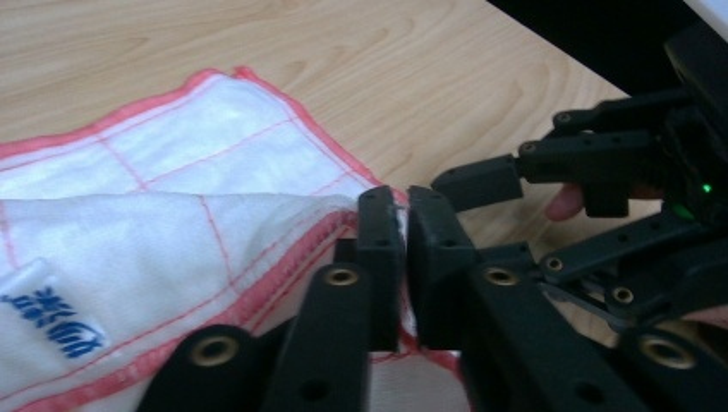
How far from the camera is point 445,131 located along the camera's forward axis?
0.235 meters

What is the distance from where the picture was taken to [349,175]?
0.642ft

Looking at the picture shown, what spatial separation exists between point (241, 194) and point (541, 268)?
0.424ft

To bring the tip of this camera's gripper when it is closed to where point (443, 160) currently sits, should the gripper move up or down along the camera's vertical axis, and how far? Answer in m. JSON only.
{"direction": "up", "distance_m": 0.034}

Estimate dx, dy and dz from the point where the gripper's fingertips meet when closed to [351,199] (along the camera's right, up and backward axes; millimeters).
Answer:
(-16, 11, -68)

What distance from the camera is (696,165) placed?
0.125 metres

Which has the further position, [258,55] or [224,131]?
[258,55]

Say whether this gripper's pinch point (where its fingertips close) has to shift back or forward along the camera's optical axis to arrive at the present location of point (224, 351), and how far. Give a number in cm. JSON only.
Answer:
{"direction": "back", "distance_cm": 5.5}

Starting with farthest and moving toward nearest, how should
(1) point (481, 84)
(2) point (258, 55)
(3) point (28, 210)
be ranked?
(1) point (481, 84)
(2) point (258, 55)
(3) point (28, 210)

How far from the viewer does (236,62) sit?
22.4 cm

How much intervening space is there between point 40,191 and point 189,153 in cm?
5.9

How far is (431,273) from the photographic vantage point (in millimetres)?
76

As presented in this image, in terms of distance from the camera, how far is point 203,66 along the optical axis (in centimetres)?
21.7

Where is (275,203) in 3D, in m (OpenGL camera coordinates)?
(-0.041, 0.001, -0.173)

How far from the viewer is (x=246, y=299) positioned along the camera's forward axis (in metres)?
0.145

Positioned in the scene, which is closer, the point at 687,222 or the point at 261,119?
the point at 687,222

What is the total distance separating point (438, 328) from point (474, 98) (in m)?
0.219

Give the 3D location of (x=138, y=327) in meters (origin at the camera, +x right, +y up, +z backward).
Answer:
(-0.074, -0.040, -0.121)

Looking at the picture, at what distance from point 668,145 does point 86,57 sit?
27.6cm

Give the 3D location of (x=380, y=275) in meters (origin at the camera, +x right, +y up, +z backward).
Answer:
(0.003, -0.014, -0.078)

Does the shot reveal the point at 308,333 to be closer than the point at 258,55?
Yes

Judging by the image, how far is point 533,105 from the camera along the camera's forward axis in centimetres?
27.5

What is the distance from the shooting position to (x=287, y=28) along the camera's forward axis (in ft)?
0.842

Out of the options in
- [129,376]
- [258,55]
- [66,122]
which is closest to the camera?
[129,376]

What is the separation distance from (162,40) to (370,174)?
0.150 m

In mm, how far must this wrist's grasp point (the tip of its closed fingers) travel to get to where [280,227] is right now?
68

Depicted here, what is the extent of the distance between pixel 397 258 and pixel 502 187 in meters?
0.118
